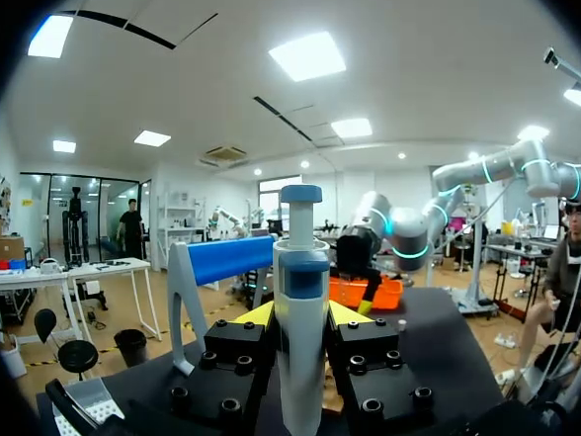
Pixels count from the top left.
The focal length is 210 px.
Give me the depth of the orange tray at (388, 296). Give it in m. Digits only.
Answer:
0.608
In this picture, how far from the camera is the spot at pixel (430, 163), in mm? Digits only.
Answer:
4423
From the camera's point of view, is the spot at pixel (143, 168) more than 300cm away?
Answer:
Yes
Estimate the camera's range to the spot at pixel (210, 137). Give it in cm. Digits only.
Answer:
340.4
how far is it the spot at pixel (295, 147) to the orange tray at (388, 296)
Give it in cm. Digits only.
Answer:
402.8
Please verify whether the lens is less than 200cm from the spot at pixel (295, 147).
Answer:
No
